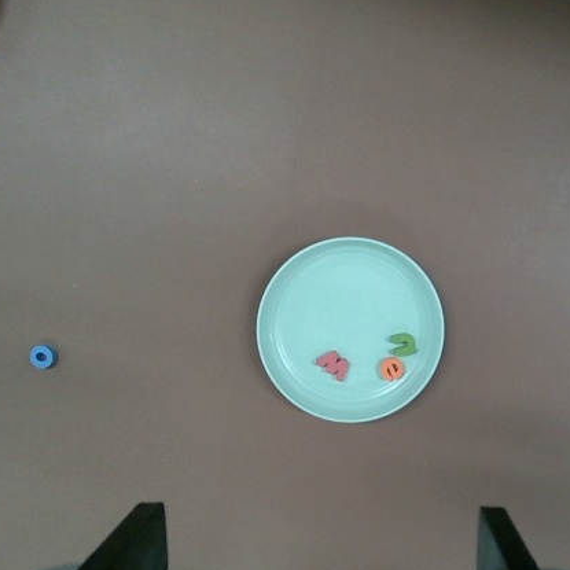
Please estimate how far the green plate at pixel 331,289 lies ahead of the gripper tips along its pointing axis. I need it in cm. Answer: 41.8
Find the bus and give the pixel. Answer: No bus in view
